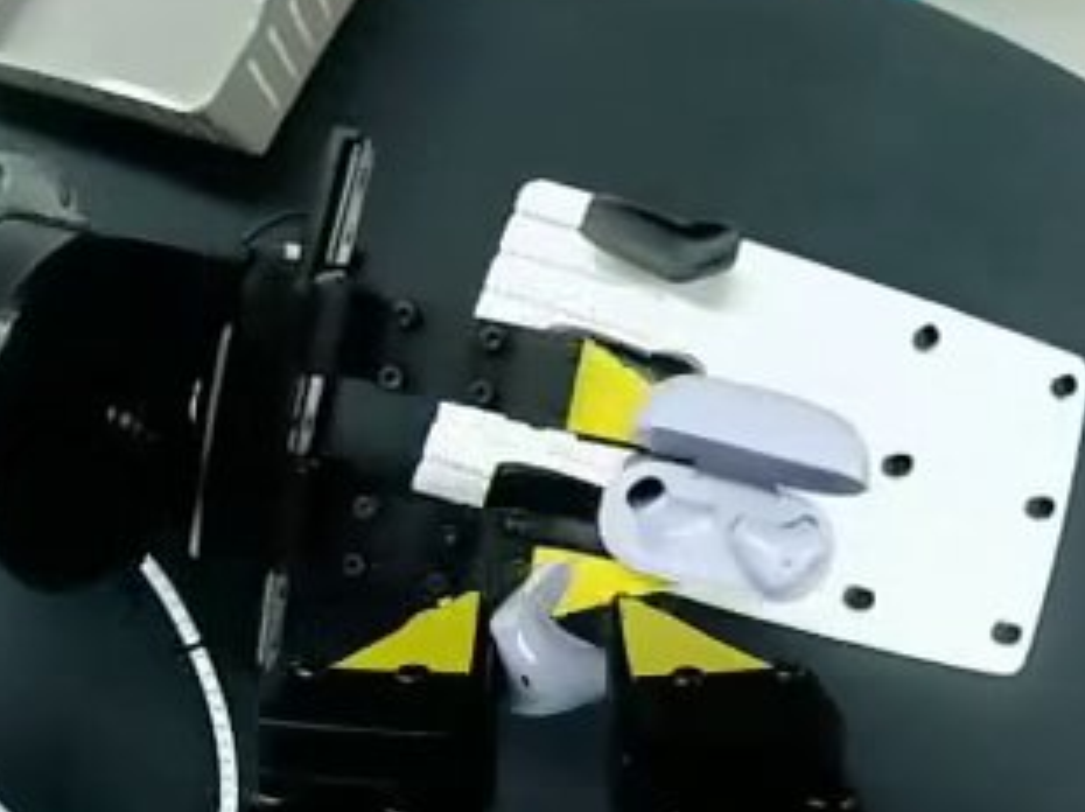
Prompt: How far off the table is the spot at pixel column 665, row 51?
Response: ~0 mm

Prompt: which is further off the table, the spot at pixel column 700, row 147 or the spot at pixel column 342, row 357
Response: The spot at pixel column 342, row 357

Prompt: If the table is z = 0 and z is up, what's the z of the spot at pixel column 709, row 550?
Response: ~173 mm

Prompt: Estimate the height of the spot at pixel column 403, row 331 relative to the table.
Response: ~172 mm

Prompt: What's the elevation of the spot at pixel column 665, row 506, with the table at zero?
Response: ~175 mm

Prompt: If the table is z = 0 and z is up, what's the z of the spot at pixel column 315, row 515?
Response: ~162 mm

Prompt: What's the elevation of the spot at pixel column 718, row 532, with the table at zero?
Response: ~174 mm

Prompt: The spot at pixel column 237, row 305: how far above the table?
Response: ~180 mm

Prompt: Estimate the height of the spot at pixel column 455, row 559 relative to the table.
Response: ~162 mm

